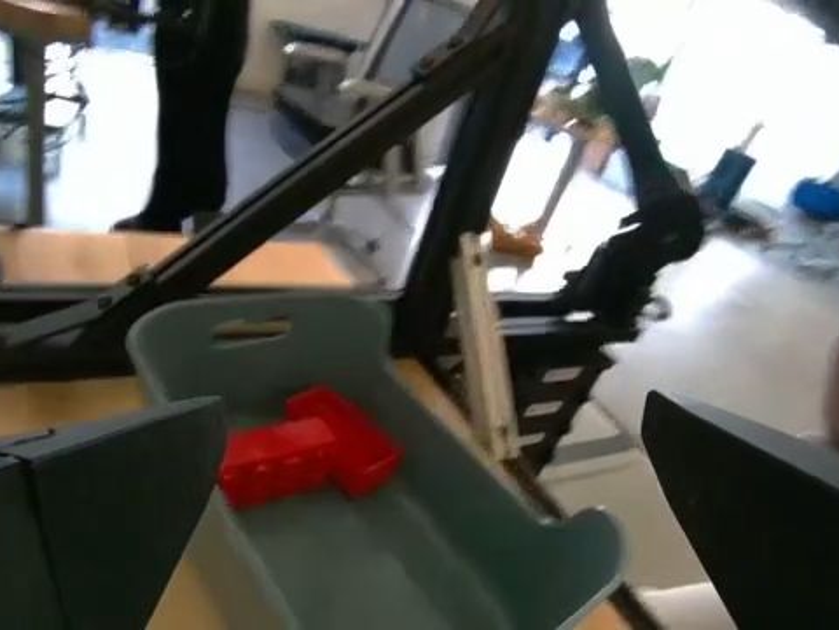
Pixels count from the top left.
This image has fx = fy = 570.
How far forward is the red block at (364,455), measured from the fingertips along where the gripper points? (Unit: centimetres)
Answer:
15.5
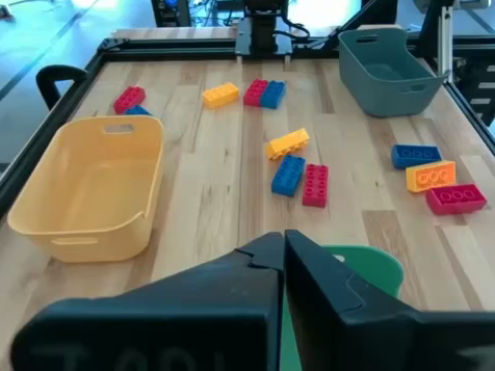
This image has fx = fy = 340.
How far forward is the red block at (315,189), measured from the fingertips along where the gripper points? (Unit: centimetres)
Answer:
32.7
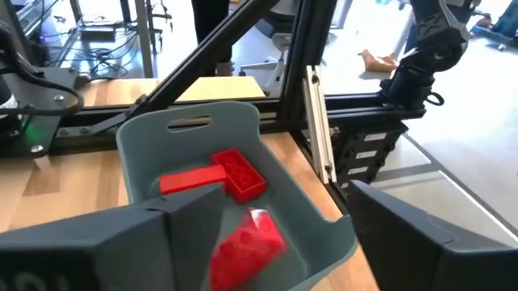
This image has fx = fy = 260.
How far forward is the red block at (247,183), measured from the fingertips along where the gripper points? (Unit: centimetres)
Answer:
15.2
